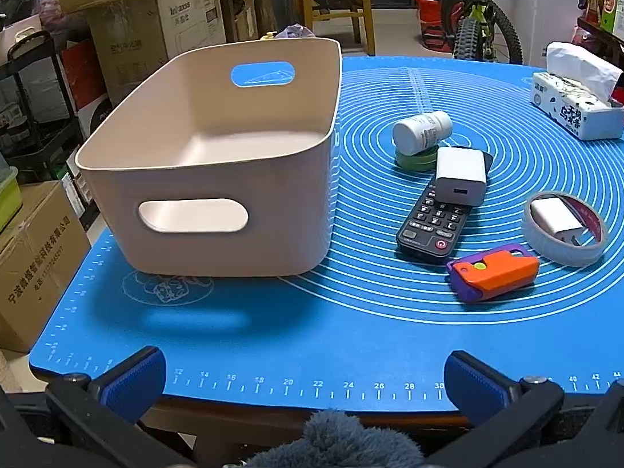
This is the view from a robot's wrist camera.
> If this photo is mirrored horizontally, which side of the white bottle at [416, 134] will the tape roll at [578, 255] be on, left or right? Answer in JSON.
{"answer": "left"}
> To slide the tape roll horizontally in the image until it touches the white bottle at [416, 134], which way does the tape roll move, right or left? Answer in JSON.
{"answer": "left"}
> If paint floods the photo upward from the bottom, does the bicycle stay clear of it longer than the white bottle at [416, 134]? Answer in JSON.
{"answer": "yes"}
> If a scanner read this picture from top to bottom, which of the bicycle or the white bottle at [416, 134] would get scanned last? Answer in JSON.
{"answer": "the white bottle"}
